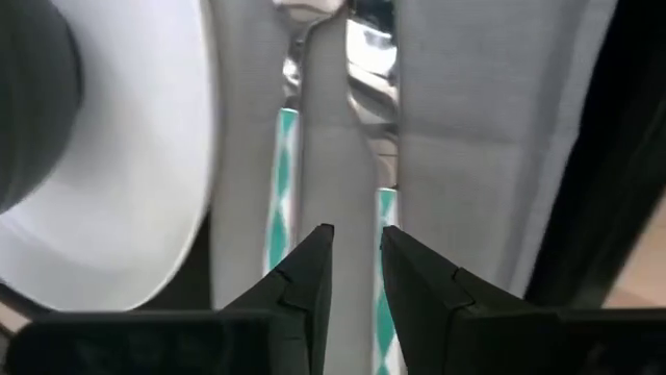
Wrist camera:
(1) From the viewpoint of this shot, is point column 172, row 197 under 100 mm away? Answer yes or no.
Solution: no
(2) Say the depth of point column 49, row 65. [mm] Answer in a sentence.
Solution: Measured from the camera, point column 49, row 65 is 128 mm away.
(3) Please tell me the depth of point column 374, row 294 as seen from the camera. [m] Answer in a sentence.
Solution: Point column 374, row 294 appears at a camera distance of 0.127 m.
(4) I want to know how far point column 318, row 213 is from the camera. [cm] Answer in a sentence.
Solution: From the lens, point column 318, row 213 is about 12.6 cm away.
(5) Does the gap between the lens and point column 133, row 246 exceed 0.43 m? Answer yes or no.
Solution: no
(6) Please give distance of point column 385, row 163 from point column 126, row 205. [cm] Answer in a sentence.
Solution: A string stretched from point column 385, row 163 to point column 126, row 205 would measure 14.1 cm.
